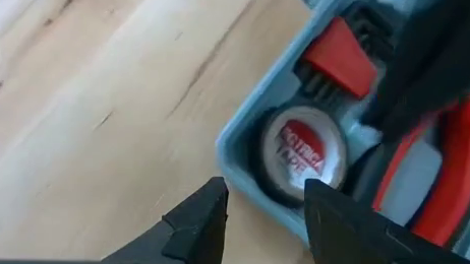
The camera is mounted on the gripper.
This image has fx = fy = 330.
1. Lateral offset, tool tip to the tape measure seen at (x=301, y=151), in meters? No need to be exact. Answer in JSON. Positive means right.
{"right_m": 0.02}
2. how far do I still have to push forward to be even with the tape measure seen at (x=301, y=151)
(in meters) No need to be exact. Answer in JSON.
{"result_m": 0.03}
